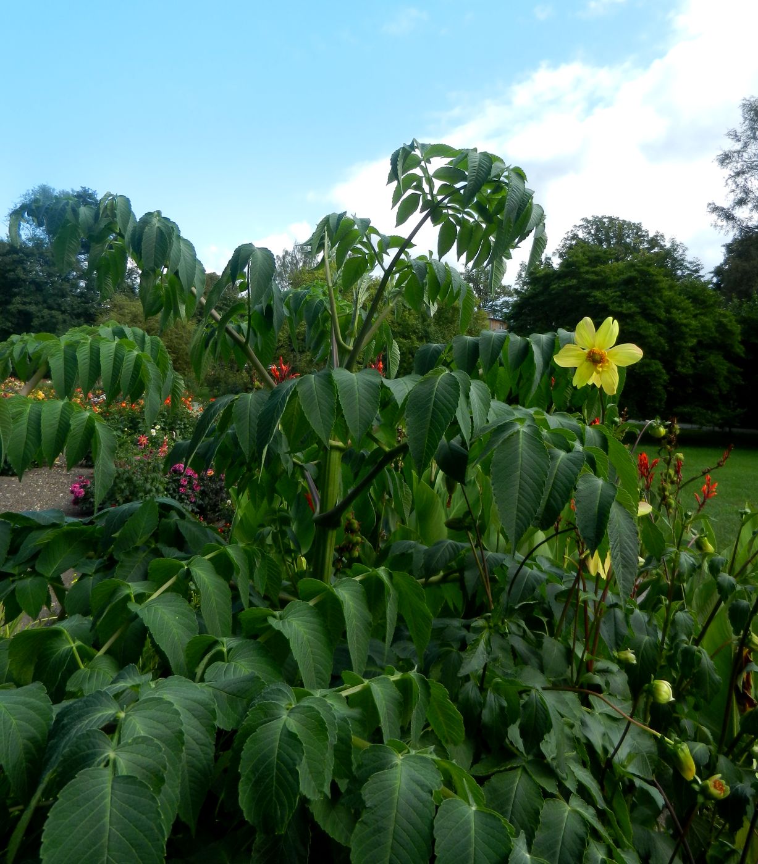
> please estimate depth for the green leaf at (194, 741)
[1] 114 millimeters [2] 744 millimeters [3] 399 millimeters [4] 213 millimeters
2
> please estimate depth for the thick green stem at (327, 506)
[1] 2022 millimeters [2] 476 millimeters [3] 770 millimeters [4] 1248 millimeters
4
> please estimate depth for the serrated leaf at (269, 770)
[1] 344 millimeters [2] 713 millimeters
2
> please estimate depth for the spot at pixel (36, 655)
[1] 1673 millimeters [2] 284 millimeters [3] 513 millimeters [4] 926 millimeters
4
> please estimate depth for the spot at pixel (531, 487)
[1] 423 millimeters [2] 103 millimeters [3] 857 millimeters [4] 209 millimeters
3
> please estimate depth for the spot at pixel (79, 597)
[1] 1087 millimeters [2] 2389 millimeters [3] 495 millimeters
1
